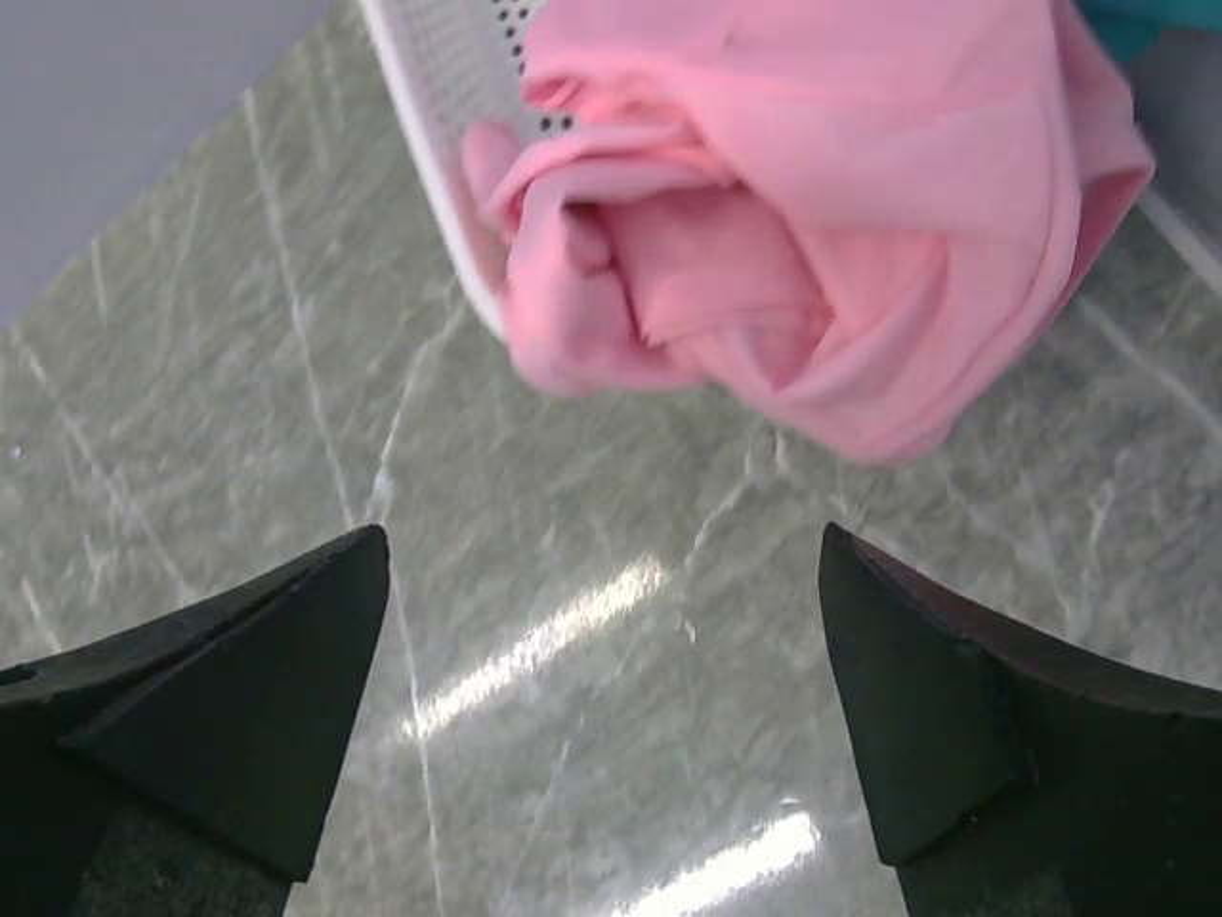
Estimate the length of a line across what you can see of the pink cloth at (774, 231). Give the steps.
Real size ≈ 19.6 cm
Edge pixels: (497, 231), (1114, 231)
Apparent size = 1114 − 497 = 617 px
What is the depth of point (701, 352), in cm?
23.9
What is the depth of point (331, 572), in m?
0.122
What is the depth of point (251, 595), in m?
0.105
